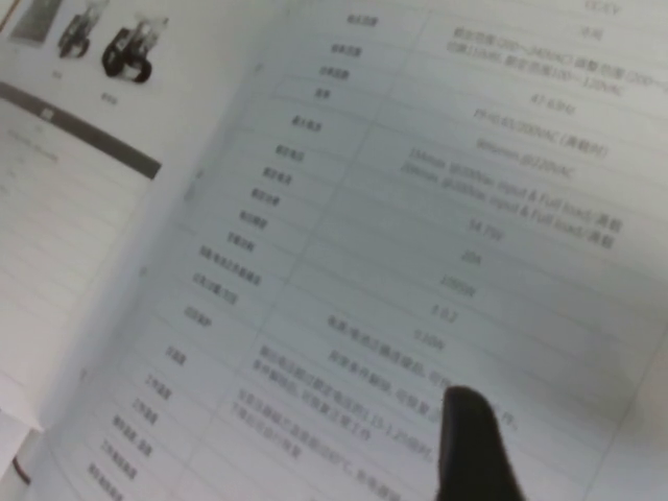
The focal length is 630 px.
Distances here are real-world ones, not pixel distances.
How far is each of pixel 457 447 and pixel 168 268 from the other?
0.16 metres

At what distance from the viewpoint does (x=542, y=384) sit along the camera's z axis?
0.16 meters

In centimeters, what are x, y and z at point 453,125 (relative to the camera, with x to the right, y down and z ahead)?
(3.7, -4.2, 19.3)

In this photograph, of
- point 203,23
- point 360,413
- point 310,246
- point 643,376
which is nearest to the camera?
point 643,376

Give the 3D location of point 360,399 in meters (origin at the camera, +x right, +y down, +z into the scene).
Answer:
(0.008, 0.038, 0.176)

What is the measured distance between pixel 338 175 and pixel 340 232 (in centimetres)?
2.0

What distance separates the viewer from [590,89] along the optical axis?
17.7cm

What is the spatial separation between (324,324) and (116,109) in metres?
0.15

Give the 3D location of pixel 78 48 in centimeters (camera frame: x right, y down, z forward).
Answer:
(-11.9, -10.2, 30.0)

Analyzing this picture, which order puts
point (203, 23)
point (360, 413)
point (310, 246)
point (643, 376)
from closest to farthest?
point (643, 376) → point (360, 413) → point (310, 246) → point (203, 23)

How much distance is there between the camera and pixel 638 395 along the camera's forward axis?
5.81 inches

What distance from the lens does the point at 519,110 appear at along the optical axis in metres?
0.18

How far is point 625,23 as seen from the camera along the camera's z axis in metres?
0.18

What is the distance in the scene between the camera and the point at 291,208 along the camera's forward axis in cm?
20.8

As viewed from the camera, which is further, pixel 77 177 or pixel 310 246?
pixel 77 177

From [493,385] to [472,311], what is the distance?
2.0 cm

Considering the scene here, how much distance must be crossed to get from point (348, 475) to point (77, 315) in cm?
13.8

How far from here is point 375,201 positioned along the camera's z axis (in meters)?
0.20

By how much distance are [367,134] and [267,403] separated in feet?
0.30

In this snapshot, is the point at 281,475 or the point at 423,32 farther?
the point at 423,32

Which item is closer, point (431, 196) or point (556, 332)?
point (556, 332)

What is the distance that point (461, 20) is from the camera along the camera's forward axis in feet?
0.67

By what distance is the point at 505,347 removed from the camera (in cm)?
16.5
